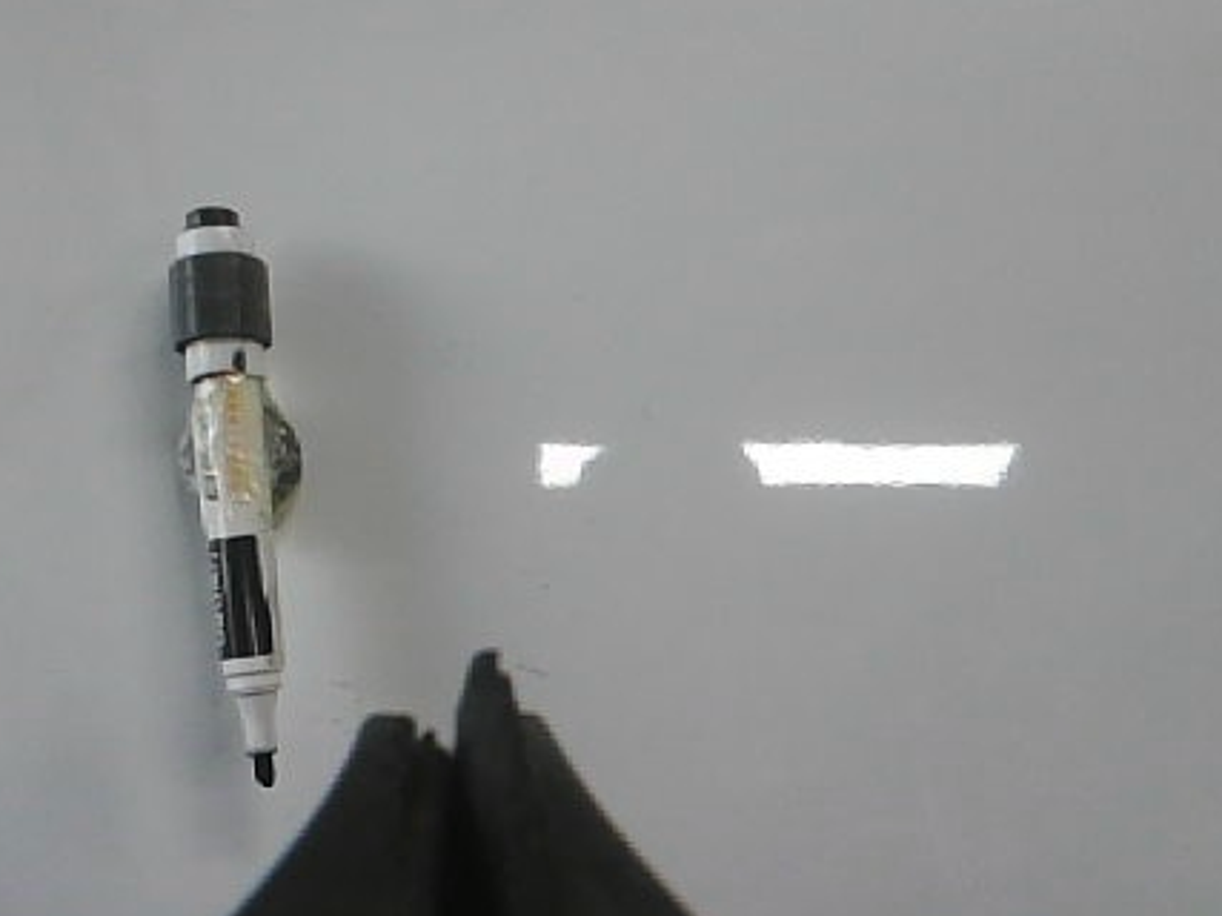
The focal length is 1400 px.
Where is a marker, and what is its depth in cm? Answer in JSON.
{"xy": [218, 279], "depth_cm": 33.4}
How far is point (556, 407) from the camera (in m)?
0.36
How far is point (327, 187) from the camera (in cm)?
36.8
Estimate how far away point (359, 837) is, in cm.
10.1
